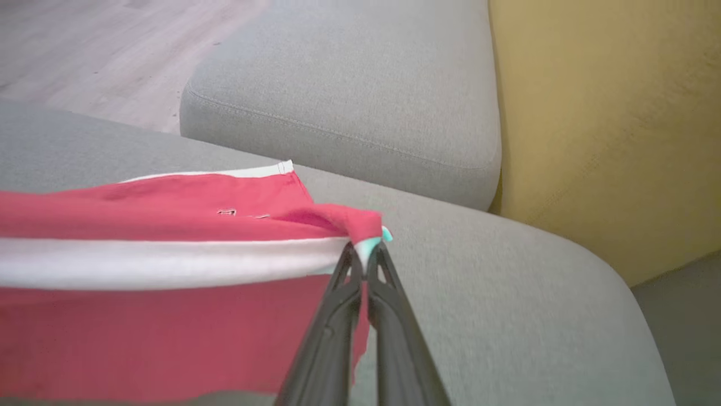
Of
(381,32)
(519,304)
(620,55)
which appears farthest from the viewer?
(381,32)

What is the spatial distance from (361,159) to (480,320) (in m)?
0.285

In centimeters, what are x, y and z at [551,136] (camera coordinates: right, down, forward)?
(28.7, -13.5, 41.1)

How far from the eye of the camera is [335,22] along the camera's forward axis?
55.3cm

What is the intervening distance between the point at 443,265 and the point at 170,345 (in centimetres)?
22.8

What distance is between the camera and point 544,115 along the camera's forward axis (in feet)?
1.437

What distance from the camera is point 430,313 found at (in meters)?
0.237

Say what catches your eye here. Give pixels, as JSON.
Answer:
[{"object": "garment", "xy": [169, 294]}]

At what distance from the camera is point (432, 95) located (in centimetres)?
47.1

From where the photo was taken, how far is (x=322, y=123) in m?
0.424

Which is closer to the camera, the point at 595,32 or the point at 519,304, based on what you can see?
the point at 519,304

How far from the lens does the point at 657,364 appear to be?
0.266 m

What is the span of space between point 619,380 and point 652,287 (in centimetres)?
39.8

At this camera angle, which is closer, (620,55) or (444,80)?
(620,55)

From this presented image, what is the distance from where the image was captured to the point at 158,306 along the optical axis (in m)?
0.177

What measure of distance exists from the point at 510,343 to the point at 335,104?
387 mm

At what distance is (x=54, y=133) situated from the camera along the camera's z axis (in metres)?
0.297

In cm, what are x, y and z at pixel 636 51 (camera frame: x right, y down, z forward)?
(31.1, -19.7, 29.4)
